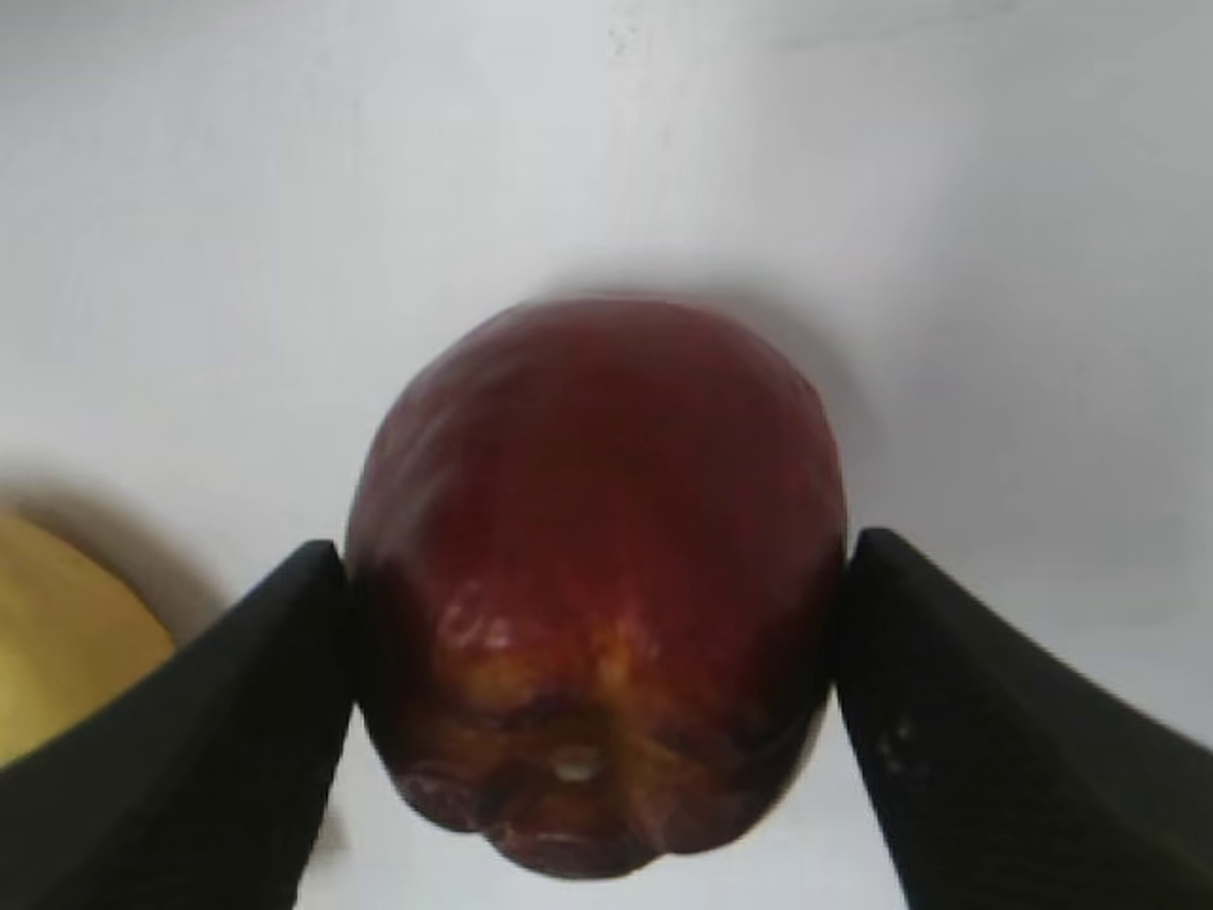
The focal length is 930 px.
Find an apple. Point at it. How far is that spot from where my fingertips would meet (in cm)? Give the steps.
Where the fingertips would meet: pixel (601, 615), depth ≈ 12.1 cm
Apple: pixel (596, 548), depth ≈ 9.4 cm
Forward = object depth - fingertip depth = 9.4 - 12.1 = -2.7 cm
Right of the fingertips ≈ 0.0 cm
Down from the fingertips ≈ -1.2 cm
Straight-line distance = √(forward² + right² + down²) = √((-2.7)² + 0.0² + (-1.2)²) = 3.0 cm
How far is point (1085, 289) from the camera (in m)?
0.141
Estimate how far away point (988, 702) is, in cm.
8.3
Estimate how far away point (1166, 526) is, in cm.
15.6
